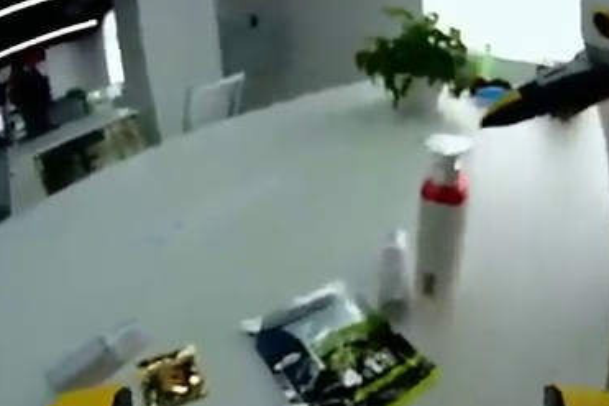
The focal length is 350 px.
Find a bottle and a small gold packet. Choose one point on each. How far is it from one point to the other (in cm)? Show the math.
Bottle: at (444, 193), depth ~ 27.5 cm
Small gold packet: at (169, 380), depth ~ 27.8 cm
Gap in the image plane ~ 29.5 cm
Depth gap = 27.8 - 27.5 = 0.3 cm
Straight-line distance = sqrt(gap in the image plane**2 + depth gap**2) = sqrt(29.5**2 + 0.3**2) = 29.5 cm
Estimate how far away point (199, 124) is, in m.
1.203
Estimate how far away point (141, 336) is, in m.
0.323
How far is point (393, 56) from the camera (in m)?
0.944
